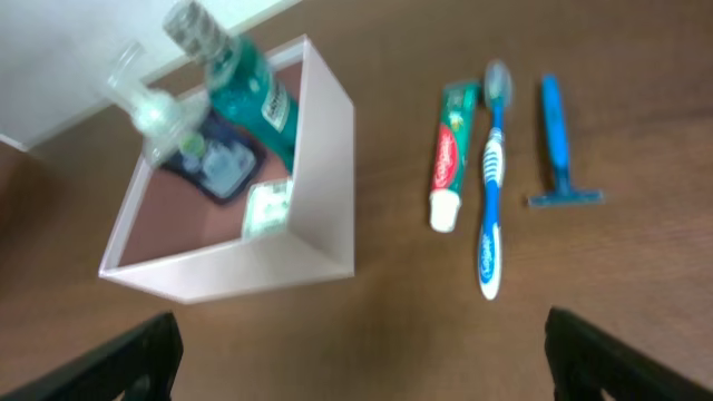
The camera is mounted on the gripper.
Width of the Colgate toothpaste tube at column 459, row 100 greater than 0.4 in? Reply YES or NO.
Answer:
YES
So which is further, the blue razor at column 565, row 196 or the blue-and-white toothbrush at column 498, row 81?
Answer:
The blue-and-white toothbrush
Quick check: how far is the blue razor at column 565, row 196 from the Colgate toothpaste tube at column 459, row 100?
Answer:
4.8 in
